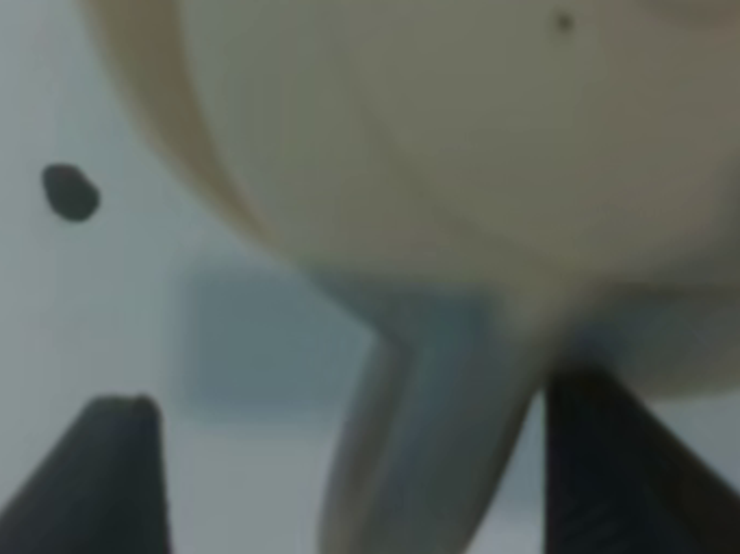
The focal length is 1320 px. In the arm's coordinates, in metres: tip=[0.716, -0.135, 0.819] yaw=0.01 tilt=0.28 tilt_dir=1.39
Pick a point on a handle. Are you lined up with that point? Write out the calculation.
Handle: at (435, 468)
Going straight down, the gripper lands at: (280, 271)
Error right in the image: about 0.011 m
Error up in the image: about -0.005 m
Image right, in the arm's axes = (cos(yaw), sin(yaw)) = (cos(0.01), sin(0.01)) = (1.000, 0.010)
Image up, in the arm's axes = (-sin(yaw), cos(yaw)) = (-0.010, 1.000)
Move = error right * image right + error up * image up = 0.011 * (1.000, 0.010) + (-0.005) * (-0.010, 1.000) = (0.011, -0.005) m
New position = tip + move = (0.716, -0.135) + (0.011, -0.005) = (0.727, -0.140) m
Length of the move = sqrt(0.011^2 + (-0.005)^2) = 0.012 m
Lined up (within 0.02 m)? 0.012 < 0.02, so yes
